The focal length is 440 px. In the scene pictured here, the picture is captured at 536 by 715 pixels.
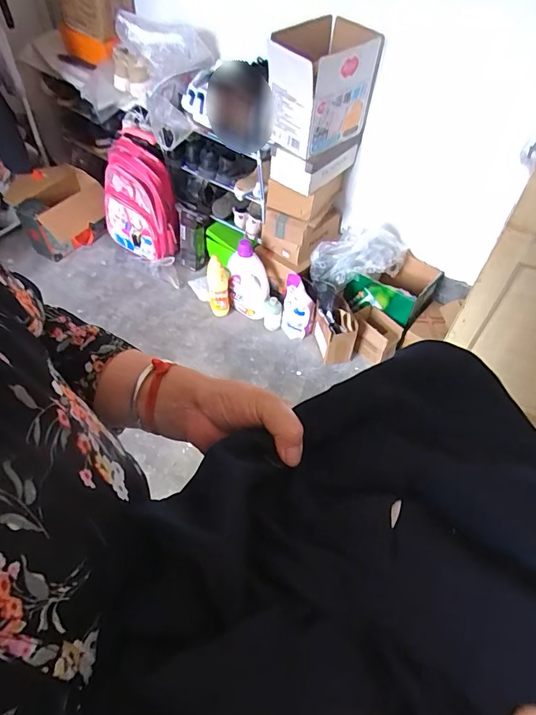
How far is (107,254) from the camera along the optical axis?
2.229 metres

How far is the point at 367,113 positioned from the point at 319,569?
193.1 centimetres

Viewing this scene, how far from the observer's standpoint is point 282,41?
1454 mm

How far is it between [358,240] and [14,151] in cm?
148.3

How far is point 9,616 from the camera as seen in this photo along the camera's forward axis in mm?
184

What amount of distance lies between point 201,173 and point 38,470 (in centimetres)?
191.4

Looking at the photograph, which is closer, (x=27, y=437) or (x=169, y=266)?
(x=27, y=437)

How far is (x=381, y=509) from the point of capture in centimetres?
27.9

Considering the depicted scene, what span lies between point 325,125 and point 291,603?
1572 millimetres

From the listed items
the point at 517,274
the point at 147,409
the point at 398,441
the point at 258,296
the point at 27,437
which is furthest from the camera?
the point at 258,296

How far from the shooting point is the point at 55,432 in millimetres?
235

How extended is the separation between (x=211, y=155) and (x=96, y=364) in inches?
66.47

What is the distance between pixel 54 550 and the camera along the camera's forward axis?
21.0 cm

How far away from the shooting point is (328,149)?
63.43 inches

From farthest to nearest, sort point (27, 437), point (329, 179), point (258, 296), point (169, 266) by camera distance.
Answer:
point (169, 266)
point (258, 296)
point (329, 179)
point (27, 437)

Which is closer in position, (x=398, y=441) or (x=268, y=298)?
(x=398, y=441)

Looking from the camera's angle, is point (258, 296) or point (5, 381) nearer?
point (5, 381)

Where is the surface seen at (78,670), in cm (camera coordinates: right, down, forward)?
(-10.1, 16.7, 21.1)

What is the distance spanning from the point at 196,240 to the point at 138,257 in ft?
1.041

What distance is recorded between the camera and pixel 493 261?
1314 mm

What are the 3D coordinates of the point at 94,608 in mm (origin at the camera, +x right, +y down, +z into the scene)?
(-96, 140, 224)

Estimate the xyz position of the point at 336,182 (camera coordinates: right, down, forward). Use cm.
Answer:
(26.8, -65.2, 180.3)

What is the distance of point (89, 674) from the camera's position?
0.731ft
